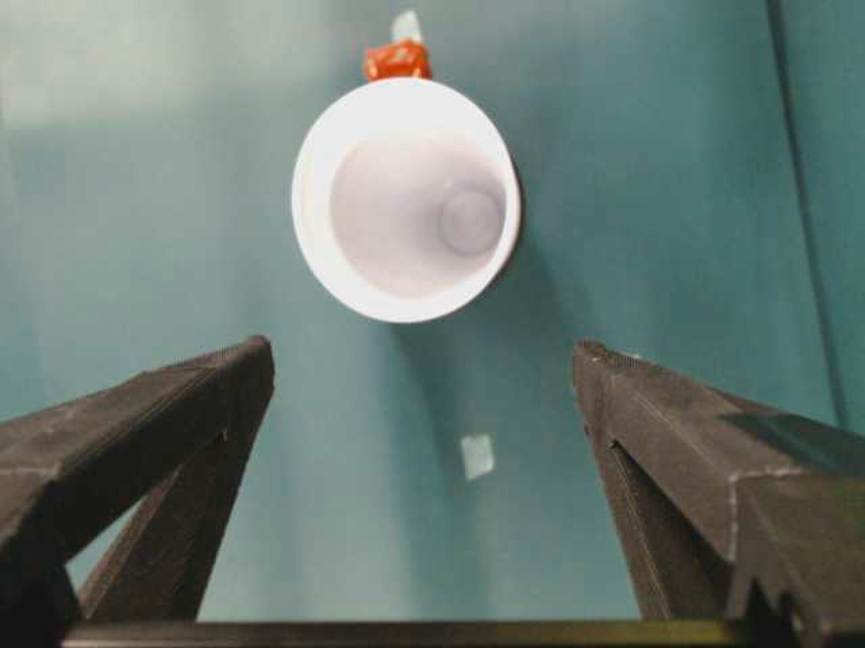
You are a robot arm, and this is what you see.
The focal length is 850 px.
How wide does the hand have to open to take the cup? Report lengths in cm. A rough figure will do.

7

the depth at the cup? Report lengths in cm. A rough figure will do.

33

